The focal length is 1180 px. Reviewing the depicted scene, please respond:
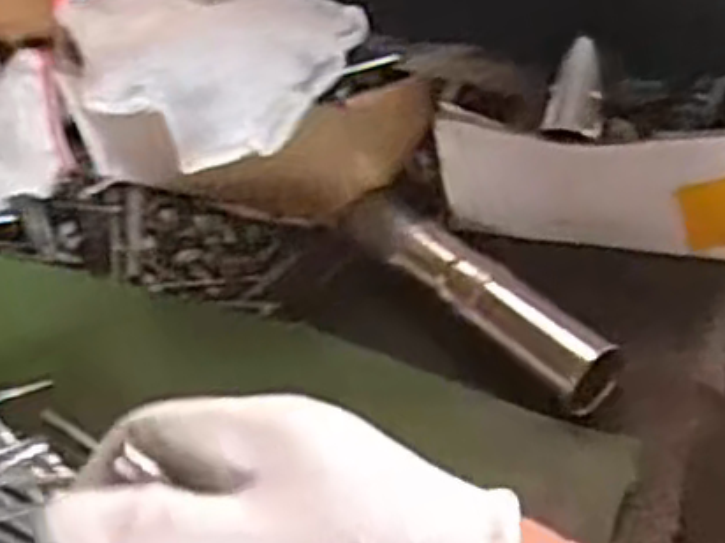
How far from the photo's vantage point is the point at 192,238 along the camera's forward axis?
495 mm

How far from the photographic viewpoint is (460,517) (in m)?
0.285

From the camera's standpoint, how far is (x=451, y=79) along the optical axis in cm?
44.6

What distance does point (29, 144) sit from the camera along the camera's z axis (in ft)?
1.576

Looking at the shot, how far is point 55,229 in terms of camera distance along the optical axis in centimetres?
50.7

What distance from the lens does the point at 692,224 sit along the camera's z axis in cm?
43.6

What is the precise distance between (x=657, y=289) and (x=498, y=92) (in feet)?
0.327

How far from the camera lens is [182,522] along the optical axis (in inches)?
11.53

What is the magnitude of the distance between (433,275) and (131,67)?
0.431 ft

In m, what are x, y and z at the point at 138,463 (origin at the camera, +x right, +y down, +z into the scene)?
(-0.057, 0.049, 0.310)

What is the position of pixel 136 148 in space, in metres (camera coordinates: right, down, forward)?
(-0.091, -0.050, 0.497)

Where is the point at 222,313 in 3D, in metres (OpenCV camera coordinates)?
(-0.053, 0.017, 0.468)

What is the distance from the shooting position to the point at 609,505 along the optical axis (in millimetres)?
388

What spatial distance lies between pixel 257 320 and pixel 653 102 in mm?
173

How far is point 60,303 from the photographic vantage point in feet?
1.560
